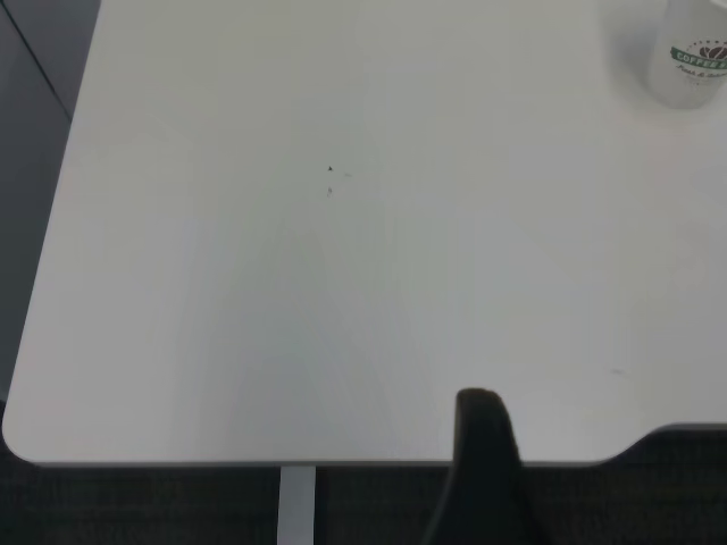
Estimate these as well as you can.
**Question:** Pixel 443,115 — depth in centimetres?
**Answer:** Depth: 61.8 centimetres.

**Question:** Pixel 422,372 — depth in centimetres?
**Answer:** Depth: 51.6 centimetres.

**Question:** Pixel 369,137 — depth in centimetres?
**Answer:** Depth: 60.9 centimetres.

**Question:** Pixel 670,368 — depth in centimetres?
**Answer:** Depth: 51.3 centimetres.

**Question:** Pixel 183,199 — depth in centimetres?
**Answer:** Depth: 58.6 centimetres.

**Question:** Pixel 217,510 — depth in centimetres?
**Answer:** Depth: 124.9 centimetres.

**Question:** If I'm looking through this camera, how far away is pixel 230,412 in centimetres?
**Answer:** About 50.6 centimetres from the camera.

